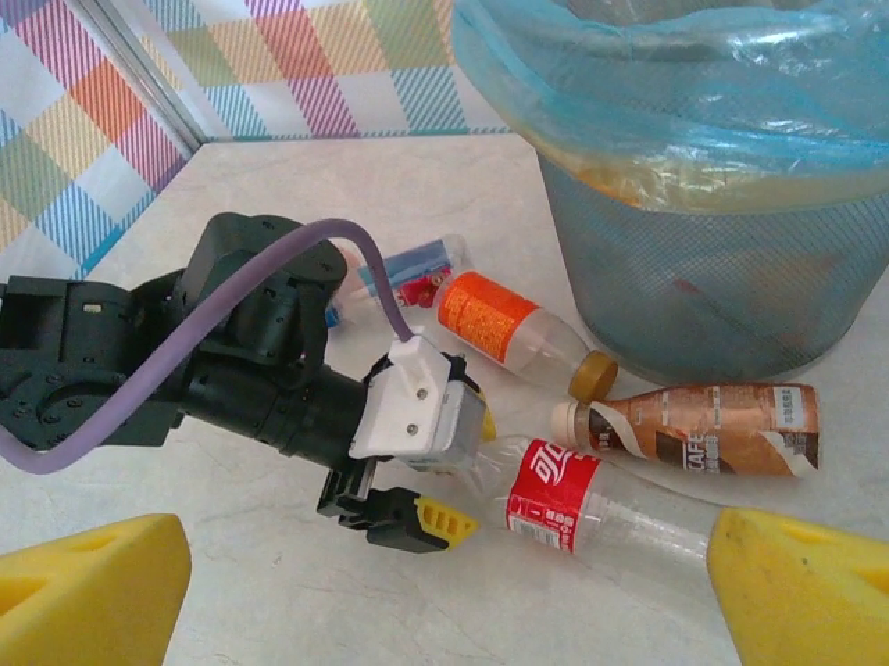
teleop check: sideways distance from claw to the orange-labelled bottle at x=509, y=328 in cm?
right by 5.2 cm
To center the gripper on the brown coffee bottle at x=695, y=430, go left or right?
right
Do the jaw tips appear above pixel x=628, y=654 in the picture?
yes
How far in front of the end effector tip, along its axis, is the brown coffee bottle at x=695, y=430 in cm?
21.2 cm
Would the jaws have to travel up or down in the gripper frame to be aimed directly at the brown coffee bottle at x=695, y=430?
down
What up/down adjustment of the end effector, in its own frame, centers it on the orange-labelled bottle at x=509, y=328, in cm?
down by 11.0 cm
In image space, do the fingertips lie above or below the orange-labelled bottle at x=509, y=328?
below
